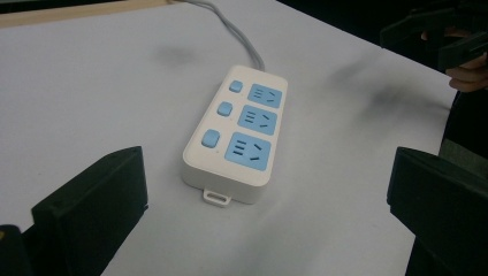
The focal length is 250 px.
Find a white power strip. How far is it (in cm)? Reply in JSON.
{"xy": [230, 146], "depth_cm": 20.5}
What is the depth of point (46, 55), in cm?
29.2
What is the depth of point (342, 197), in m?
0.22
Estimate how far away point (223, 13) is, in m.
0.50
